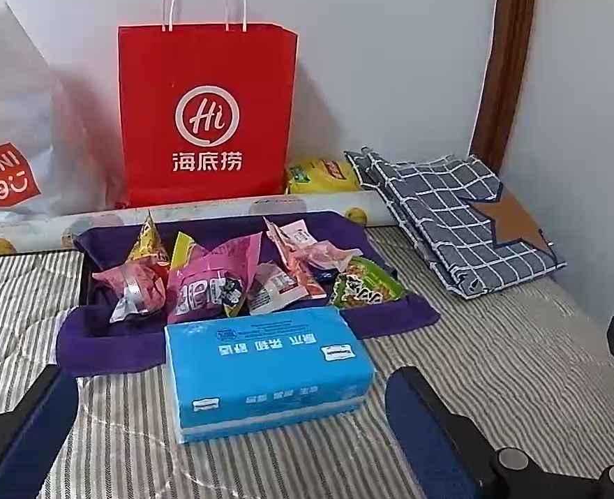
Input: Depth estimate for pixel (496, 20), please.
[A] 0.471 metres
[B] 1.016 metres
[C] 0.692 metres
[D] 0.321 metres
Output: C
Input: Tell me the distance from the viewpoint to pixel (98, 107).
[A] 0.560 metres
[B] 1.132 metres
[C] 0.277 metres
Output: A
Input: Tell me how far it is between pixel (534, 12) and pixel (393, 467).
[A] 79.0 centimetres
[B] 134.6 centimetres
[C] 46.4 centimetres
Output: A
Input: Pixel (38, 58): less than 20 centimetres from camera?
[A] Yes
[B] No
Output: B
